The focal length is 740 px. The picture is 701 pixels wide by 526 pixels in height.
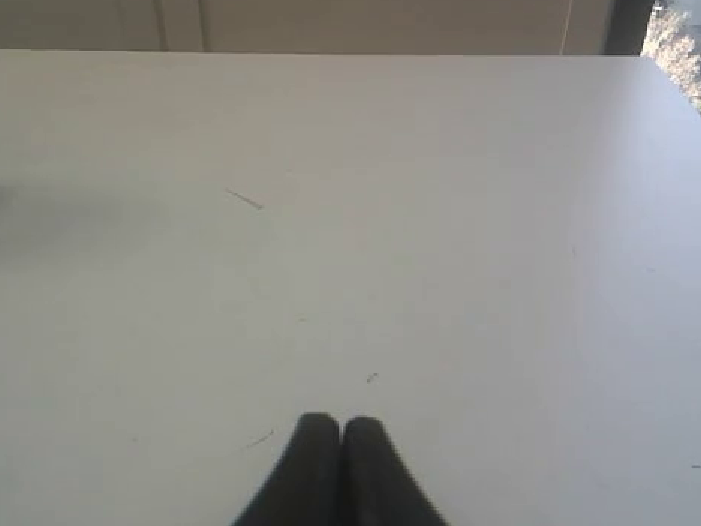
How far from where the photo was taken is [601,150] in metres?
0.493

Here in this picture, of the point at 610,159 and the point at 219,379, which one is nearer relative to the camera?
the point at 219,379

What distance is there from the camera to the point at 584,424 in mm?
291

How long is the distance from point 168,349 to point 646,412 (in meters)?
0.203

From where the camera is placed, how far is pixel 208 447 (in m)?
0.283

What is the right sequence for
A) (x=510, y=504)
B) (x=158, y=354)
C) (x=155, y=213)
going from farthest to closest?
(x=155, y=213) → (x=158, y=354) → (x=510, y=504)

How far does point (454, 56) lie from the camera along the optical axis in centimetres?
65.7

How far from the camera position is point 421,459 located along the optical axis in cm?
27.8

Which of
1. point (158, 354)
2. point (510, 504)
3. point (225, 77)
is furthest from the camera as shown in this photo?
point (225, 77)

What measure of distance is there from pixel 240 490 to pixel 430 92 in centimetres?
40.4

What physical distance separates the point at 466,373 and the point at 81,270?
8.12 inches

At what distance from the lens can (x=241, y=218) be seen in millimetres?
431

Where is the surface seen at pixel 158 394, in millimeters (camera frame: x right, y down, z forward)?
(-80, 55, 307)

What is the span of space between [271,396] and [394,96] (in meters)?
0.341

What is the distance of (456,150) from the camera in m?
0.499

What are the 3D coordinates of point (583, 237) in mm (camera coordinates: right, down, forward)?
(127, -14, 405)

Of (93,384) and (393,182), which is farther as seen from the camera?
(393,182)

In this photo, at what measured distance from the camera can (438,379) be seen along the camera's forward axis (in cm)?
31.3

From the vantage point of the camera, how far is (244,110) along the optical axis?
1.869 ft

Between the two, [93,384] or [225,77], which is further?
[225,77]

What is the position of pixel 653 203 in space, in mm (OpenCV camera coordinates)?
(176, -35, 434)

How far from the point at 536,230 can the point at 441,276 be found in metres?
0.073

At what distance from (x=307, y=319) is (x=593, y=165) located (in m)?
0.234
